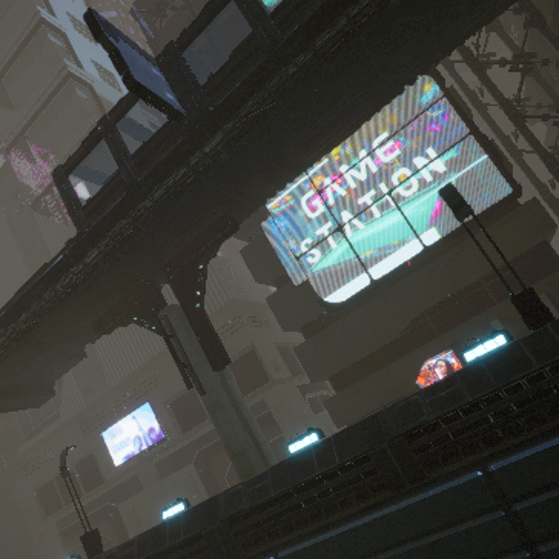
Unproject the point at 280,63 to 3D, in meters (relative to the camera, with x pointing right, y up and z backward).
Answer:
(-0.08, 5.99, -15.14)

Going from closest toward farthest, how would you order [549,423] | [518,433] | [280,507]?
[549,423], [518,433], [280,507]

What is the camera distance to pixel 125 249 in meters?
17.6

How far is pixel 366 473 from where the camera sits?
12.9 meters

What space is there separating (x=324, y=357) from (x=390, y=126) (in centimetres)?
1081

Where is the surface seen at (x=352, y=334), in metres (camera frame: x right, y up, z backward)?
(3.37, -2.71, -23.60)

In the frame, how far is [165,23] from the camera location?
31889 millimetres

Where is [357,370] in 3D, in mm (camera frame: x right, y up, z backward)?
(3800, -4681, -24644)

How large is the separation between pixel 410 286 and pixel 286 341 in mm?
14213

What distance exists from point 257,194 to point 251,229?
8.31 metres

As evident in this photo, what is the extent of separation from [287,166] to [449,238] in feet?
26.3

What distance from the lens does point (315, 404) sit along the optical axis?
3347cm

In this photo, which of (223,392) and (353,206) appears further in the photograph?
(353,206)

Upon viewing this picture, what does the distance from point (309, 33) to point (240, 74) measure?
224 centimetres

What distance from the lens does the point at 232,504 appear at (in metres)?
14.3

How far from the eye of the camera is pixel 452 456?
12.1m

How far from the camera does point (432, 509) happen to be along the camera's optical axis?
11.4 meters

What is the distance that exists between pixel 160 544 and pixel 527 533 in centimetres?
1082

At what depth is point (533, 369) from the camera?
11593mm

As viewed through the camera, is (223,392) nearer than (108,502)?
Yes

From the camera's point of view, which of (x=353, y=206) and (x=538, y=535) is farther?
(x=353, y=206)

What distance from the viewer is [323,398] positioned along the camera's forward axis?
35.4 metres

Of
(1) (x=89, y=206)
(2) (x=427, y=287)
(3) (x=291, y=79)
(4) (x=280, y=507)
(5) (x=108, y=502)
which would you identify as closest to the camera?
(4) (x=280, y=507)
